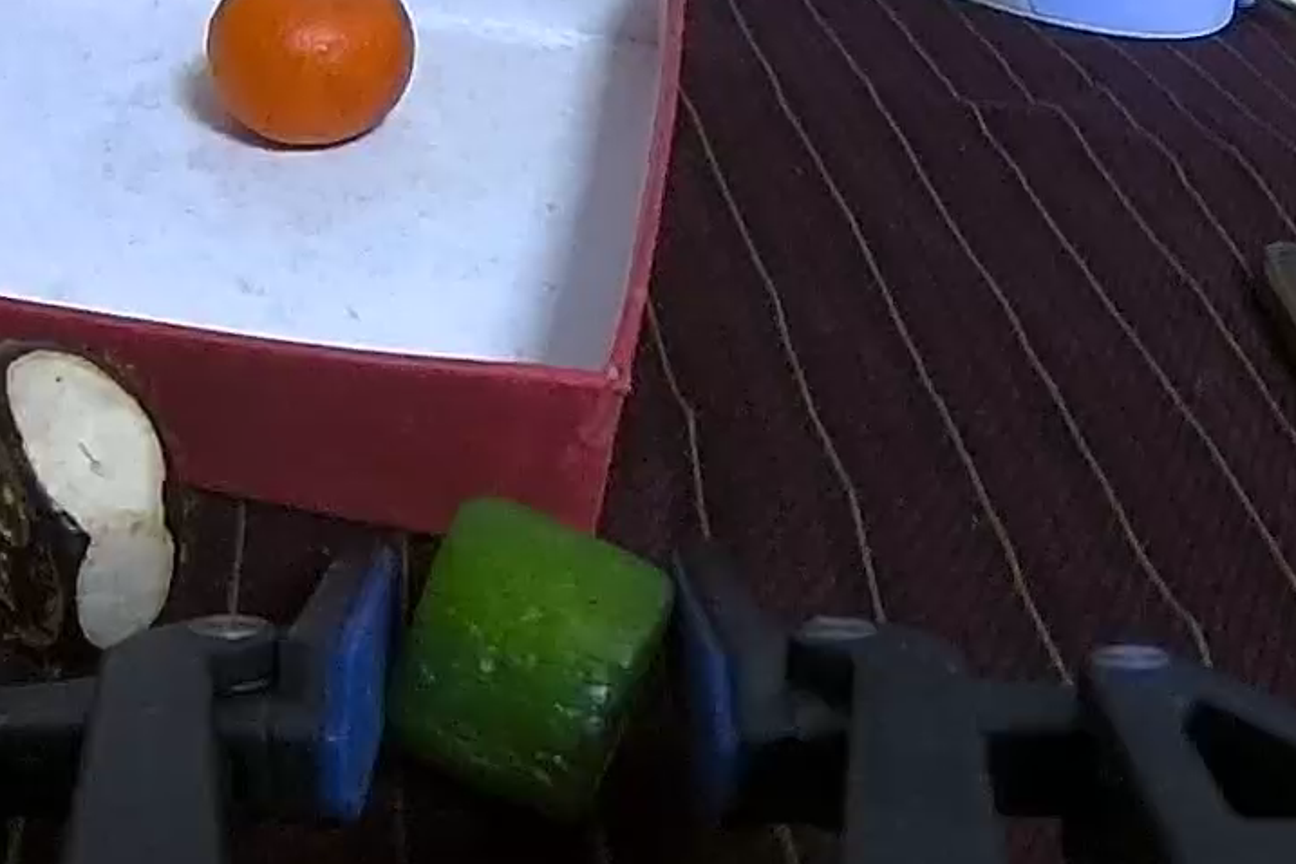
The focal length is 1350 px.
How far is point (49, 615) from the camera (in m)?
0.149
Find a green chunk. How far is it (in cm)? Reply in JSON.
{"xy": [532, 680], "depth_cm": 12.1}
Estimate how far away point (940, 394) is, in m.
0.225
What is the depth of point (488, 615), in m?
0.123
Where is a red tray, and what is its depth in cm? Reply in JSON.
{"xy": [288, 387], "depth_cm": 17.2}
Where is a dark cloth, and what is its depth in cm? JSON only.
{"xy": [939, 324], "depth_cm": 24.2}
